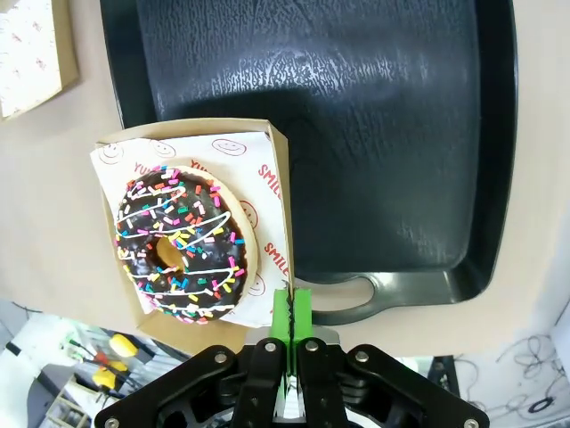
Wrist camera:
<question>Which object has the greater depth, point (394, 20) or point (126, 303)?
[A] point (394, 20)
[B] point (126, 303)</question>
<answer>B</answer>
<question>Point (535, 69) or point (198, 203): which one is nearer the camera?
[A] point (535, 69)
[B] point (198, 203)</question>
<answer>B</answer>
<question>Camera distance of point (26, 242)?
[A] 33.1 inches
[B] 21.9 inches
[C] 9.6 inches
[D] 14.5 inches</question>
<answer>D</answer>
